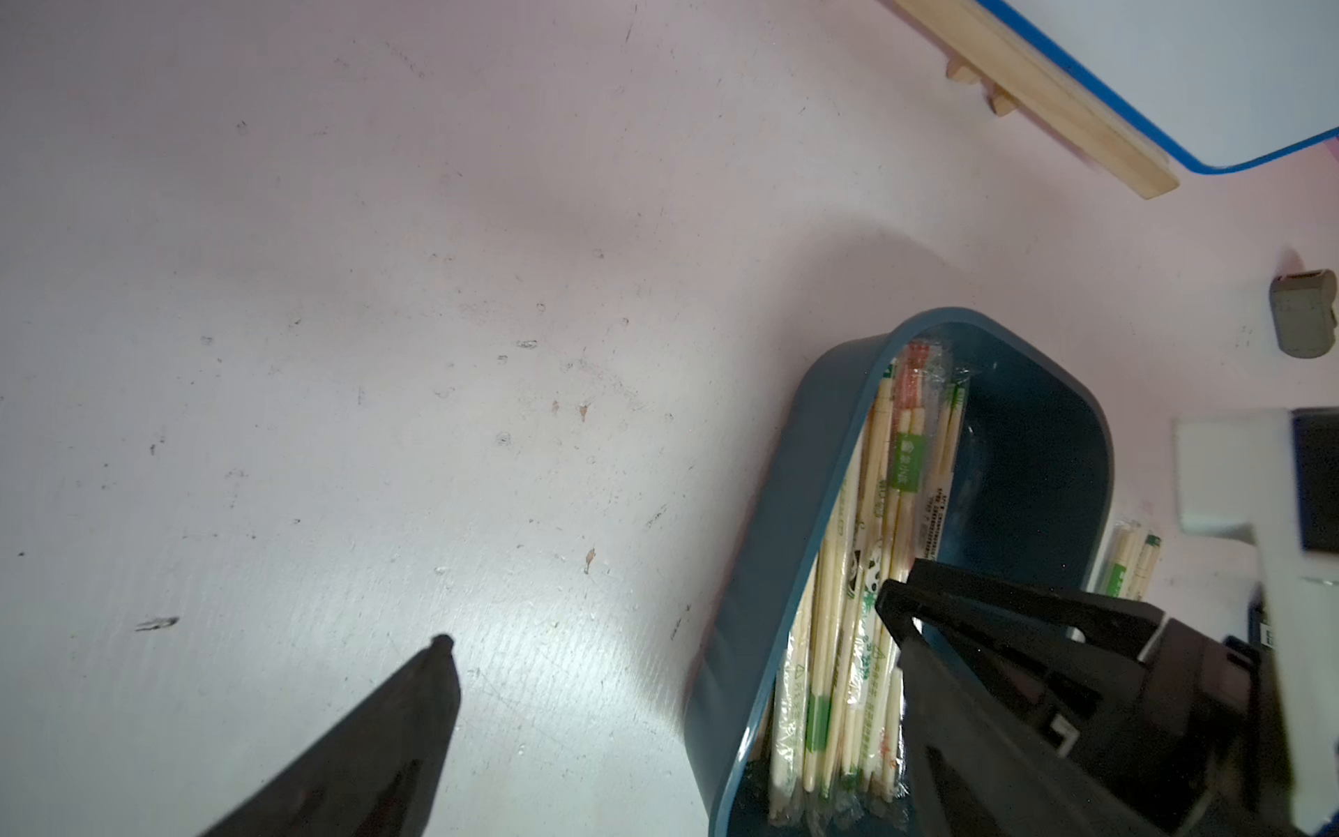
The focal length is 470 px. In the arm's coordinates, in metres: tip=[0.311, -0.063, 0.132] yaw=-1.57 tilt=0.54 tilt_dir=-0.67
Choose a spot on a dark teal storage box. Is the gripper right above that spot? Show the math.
Dark teal storage box: pixel (1029, 501)
Spot straight below the gripper: (577, 522)
Offset right in the picture ≈ 0.245 m
Offset up in the picture ≈ -0.006 m (as if seen from straight overhead; perspective puts the point's pixel above the landing spot)
Picture right, in the arm's axes = (cos(yaw), sin(yaw)) = (cos(-1.57), sin(-1.57)) = (0.001, -1.000)
Picture up, in the arm's axes = (-sin(yaw), cos(yaw)) = (1.000, 0.001)
Move = offset right * picture right + offset up * picture up = 0.245 * (0.001, -1.000) + (-0.006) * (1.000, 0.001) = (-0.006, -0.245) m
Target = tip + move = (0.311, -0.063) + (-0.006, -0.245) = (0.305, -0.308) m
Length of the move = sqrt((-0.006)^2 + (-0.245)^2) = 0.245 m
Lined up (within 0.02 m)? 0.245 >= 0.02, so no
